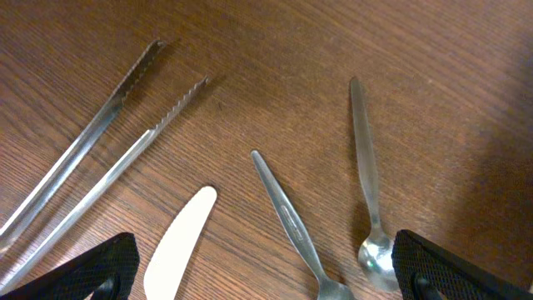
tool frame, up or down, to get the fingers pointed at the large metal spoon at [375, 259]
Down.
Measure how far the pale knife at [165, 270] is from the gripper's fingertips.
Approximately 4.3 in.
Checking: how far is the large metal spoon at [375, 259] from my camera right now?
Approximately 6.7 in.
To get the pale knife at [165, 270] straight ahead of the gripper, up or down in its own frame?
Down.
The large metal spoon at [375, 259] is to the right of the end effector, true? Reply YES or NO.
YES.
